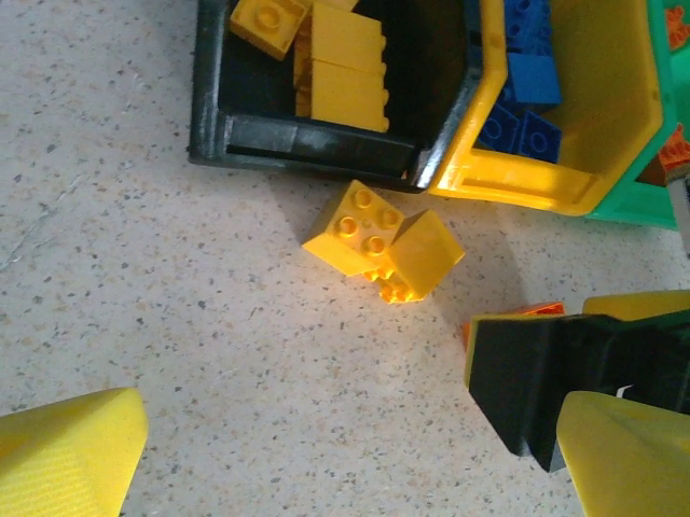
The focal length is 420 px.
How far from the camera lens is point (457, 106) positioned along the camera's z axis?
0.191 meters

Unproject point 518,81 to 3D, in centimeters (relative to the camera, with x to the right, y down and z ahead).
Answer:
(10.5, -10.7, 25.2)

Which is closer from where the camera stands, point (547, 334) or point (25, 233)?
point (547, 334)

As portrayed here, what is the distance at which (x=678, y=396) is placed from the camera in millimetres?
137

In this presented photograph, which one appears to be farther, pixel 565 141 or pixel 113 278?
pixel 565 141

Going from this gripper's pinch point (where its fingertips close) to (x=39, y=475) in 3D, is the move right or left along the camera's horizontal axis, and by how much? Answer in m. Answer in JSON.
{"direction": "left", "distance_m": 0.048}

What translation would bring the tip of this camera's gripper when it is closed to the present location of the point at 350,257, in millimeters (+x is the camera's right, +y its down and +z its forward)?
(2, -34, 110)

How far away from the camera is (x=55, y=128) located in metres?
0.188

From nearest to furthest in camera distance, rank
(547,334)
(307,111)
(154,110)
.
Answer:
(547,334)
(154,110)
(307,111)

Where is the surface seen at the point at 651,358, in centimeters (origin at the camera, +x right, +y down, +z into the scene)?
(10.8, 3.5, 14.6)

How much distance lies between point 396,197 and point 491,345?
0.107m

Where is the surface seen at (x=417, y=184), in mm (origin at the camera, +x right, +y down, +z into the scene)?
(38, -38, 217)

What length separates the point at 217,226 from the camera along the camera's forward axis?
8.26 inches

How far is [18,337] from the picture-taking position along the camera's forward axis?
0.568ft

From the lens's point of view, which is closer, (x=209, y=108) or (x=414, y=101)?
(x=209, y=108)

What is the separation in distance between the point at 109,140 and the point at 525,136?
0.777 ft

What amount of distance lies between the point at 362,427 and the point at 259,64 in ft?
0.668

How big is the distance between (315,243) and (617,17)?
228 mm

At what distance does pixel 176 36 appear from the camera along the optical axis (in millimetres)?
215

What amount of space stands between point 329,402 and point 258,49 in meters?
0.194

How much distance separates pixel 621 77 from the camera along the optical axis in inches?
9.56

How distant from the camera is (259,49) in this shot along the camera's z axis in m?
0.228

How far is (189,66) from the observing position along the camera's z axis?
21.5cm

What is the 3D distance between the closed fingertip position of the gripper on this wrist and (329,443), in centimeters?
13.8

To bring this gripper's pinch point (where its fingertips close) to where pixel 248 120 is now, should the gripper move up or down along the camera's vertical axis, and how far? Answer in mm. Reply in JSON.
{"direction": "up", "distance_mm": 93}

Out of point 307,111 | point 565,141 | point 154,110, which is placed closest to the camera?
point 154,110

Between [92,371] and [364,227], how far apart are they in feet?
0.447
